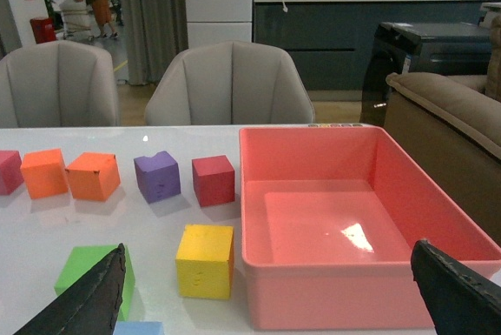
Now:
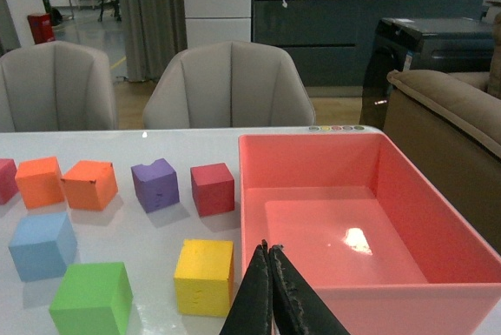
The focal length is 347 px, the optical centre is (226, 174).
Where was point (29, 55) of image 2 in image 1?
[34, 53]
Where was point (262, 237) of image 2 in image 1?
[262, 226]
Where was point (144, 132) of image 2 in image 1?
[146, 128]
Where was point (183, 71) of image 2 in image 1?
[185, 70]
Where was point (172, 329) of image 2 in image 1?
[173, 310]
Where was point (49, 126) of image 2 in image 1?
[52, 124]
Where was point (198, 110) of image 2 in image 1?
[199, 107]
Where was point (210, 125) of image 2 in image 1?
[211, 124]
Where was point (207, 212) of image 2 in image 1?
[207, 203]
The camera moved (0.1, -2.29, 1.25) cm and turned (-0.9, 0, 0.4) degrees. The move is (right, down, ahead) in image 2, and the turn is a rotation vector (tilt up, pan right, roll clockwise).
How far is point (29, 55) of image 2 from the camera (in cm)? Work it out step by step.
Same point in image 1: (34, 53)
Lens distortion: small
With the camera's turn undone = (34, 53) rotated by (0.9, 0, -0.4) degrees = (32, 48)
Disparity in y = 48 − 55 = -7 px, too small to triangulate
Estimated depth ≈ 107.0 cm
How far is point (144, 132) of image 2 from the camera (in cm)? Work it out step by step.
Same point in image 1: (146, 128)
Lens distortion: small
With the camera's turn undone = (146, 128) rotated by (0.9, 0, -0.4) degrees = (145, 123)
Disparity in y = 123 − 132 = -9 px, too small to triangulate
Estimated depth ≈ 84.9 cm
